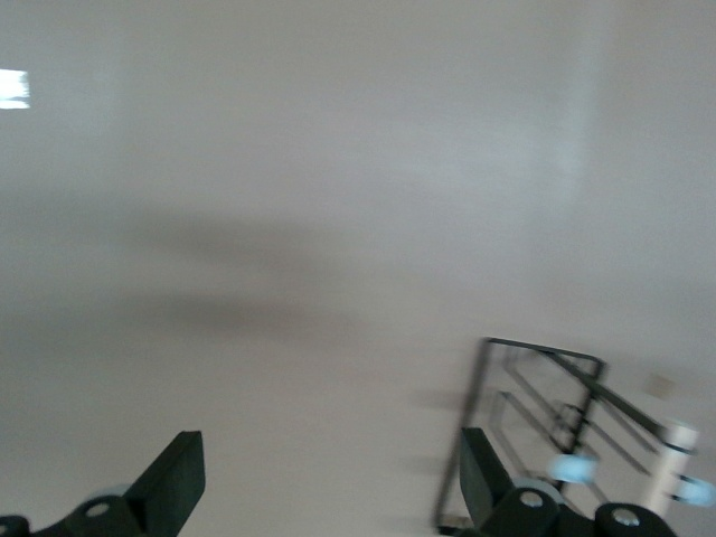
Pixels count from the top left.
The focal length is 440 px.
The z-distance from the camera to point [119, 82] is 37.2 cm.
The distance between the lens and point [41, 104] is 37.0 cm.
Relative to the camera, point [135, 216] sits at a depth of 39.5 cm.
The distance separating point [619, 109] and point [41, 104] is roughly 52.6 cm.
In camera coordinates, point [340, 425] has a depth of 45.3 cm.
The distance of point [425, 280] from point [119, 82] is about 32.9 cm.
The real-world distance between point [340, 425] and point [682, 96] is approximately 47.2 cm.
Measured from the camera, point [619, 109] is 41.5 cm away.
